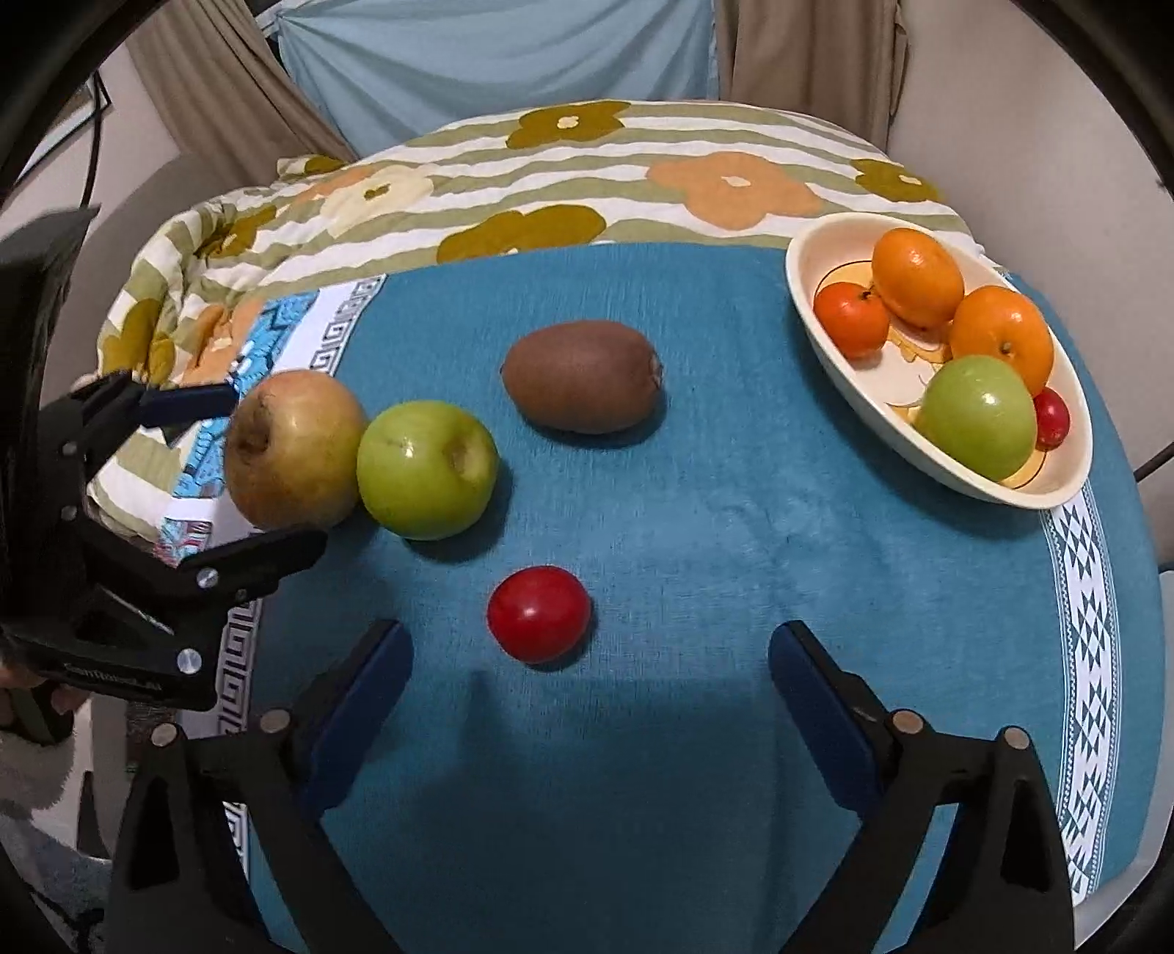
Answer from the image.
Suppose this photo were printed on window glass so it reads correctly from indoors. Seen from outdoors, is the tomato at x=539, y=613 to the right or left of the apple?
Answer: Left.
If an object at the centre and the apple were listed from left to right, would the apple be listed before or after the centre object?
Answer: Before.
